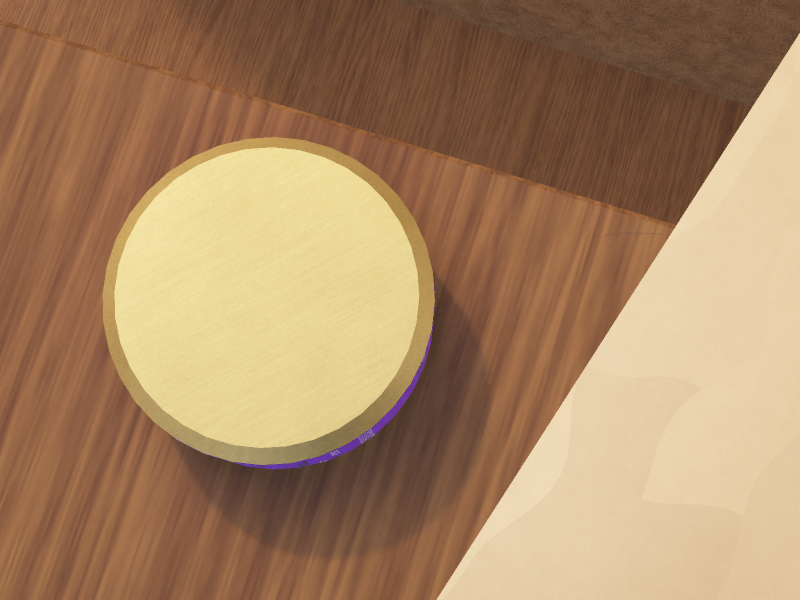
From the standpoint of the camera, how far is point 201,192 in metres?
0.318

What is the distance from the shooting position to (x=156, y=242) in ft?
1.035

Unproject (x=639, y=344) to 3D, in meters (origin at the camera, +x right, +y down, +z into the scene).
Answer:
(0.067, 0.012, 0.345)

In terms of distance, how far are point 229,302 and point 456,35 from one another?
0.887m

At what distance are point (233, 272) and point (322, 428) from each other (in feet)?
0.150

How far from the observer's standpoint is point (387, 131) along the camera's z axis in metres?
1.144

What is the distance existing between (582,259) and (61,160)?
0.496 feet

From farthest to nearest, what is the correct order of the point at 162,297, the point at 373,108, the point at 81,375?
the point at 373,108, the point at 81,375, the point at 162,297

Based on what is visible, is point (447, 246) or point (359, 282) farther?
point (447, 246)

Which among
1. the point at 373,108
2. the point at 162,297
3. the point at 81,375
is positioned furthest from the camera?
the point at 373,108

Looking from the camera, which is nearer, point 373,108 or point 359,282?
point 359,282

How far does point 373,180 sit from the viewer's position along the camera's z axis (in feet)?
1.048

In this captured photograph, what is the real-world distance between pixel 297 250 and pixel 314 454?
0.169 ft

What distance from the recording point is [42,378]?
345mm

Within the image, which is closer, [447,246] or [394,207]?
[394,207]

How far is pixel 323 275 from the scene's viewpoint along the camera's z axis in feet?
1.028

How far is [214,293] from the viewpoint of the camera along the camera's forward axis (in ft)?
1.027

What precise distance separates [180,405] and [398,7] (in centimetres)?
90.9

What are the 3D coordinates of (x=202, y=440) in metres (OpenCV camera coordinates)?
(-0.049, 0.035, 0.308)

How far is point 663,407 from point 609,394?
0.050 feet

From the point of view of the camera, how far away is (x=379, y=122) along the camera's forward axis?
114.5 cm

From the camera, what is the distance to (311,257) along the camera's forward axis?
0.314 meters

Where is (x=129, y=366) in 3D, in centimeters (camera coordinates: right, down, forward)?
(-6.8, 1.7, 31.0)
